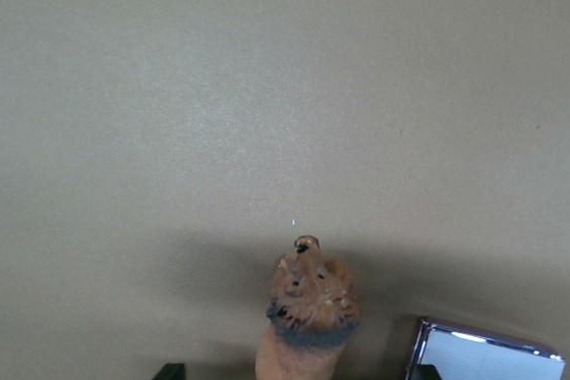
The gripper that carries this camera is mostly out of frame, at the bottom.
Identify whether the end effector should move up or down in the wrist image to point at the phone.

down

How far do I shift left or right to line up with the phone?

right 9.5 cm

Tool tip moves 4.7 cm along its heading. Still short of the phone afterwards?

no

